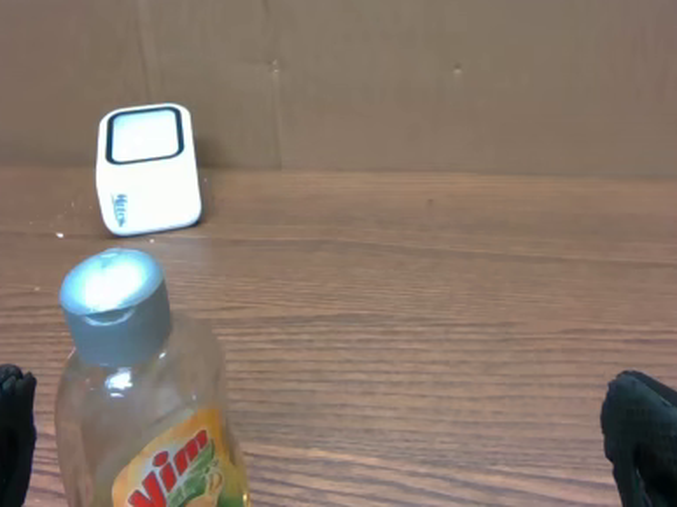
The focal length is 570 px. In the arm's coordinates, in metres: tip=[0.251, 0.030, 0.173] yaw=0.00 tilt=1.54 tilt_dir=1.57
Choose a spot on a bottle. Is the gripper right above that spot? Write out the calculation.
Bottle: pixel (149, 453)
Spot straight below the gripper: below the image
Gap right in the image ≈ -0.061 m
Gap up in the image ≈ 0.053 m
Image right, in the arm's axes = (cos(yaw), sin(yaw)) = (cos(0.00), sin(0.00)) = (1.000, 0.000)
Image up, in the arm's axes = (-sin(yaw), cos(yaw)) = (0.000, 1.000)
Move = gap right × image right + gap up × image up = -0.061 × (1.000, 0.000) + 0.053 × (0.000, 1.000) = (-0.061, 0.053) m
New position = tip + move = (0.251, 0.030) + (-0.061, 0.053) = (0.190, 0.083) m
Distance to move = √((-0.061)² + 0.053²) = 0.081 m
Lined up (within 0.02 m)? 0.081 ≥ 0.02, so no
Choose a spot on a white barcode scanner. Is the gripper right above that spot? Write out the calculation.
White barcode scanner: pixel (149, 193)
Spot straight below the gripper: below the image
Gap right in the image ≈ -0.175 m
Gap up in the image ≈ 0.386 m
Image right, in the arm's axes = (cos(yaw), sin(yaw)) = (cos(0.00), sin(0.00)) = (1.000, 0.000)
Image up, in the arm's axes = (-sin(yaw), cos(yaw)) = (0.000, 1.000)
Move = gap right × image right + gap up × image up = -0.175 × (1.000, 0.000) + 0.386 × (0.000, 1.000) = (-0.175, 0.386) m
New position = tip + move = (0.251, 0.030) + (-0.175, 0.386) = (0.076, 0.416) m
Distance to move = √((-0.175)² + 0.386²) = 0.424 m
Lined up (within 0.02 m)? 0.424 ≥ 0.02, so no
